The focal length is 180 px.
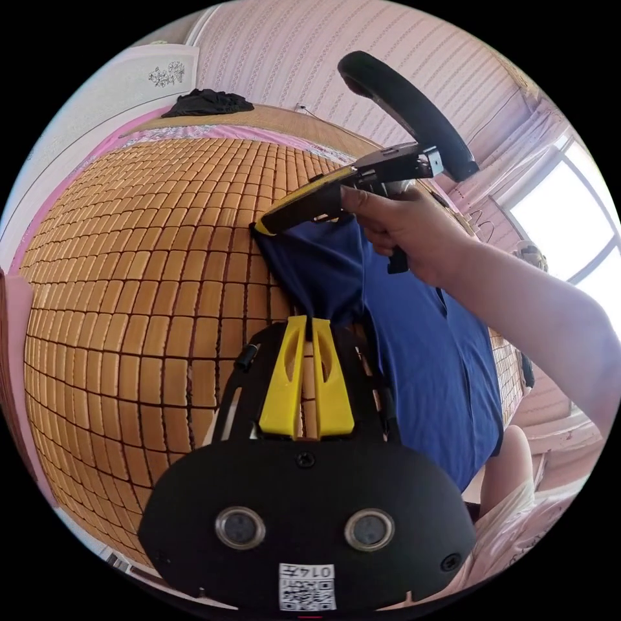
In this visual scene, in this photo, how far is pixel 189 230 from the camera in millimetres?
187

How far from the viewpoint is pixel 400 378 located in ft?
0.70

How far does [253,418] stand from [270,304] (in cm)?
14.2

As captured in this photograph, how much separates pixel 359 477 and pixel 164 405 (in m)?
0.16

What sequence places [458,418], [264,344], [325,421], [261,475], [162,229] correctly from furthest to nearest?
1. [458,418]
2. [162,229]
3. [264,344]
4. [325,421]
5. [261,475]

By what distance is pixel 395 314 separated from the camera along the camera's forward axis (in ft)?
0.84

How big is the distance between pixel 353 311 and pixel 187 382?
0.641ft

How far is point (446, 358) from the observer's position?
0.881 ft

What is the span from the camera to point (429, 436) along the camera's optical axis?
0.20 metres

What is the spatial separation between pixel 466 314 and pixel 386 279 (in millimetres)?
289

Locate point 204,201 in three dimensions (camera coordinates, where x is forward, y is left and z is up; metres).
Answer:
(0.213, 0.165, 0.173)

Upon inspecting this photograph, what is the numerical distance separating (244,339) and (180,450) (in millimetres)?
121

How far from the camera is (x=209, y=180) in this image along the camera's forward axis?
0.776ft

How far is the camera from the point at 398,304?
268 mm

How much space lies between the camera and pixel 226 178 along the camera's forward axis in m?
0.25

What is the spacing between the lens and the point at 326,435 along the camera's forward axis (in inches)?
2.32

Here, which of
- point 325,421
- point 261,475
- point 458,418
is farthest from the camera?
point 458,418

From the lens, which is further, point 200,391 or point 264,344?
point 200,391

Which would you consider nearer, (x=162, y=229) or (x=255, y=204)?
(x=162, y=229)

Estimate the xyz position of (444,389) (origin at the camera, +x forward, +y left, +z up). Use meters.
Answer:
(0.240, -0.216, -0.120)

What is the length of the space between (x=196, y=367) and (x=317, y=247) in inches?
7.75

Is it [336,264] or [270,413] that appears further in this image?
[336,264]

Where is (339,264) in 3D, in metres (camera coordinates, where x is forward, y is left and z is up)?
(0.236, -0.035, 0.069)
